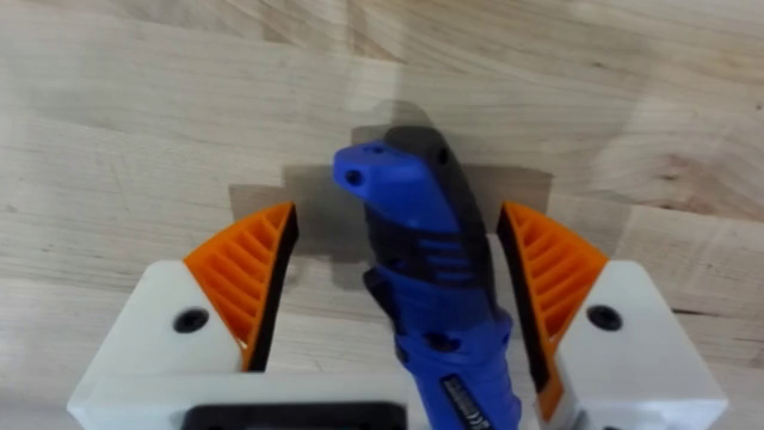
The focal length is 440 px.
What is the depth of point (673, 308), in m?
0.232
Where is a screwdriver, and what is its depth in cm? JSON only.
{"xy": [436, 300], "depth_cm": 18.3}
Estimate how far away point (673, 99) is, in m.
0.181
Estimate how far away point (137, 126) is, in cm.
18.7
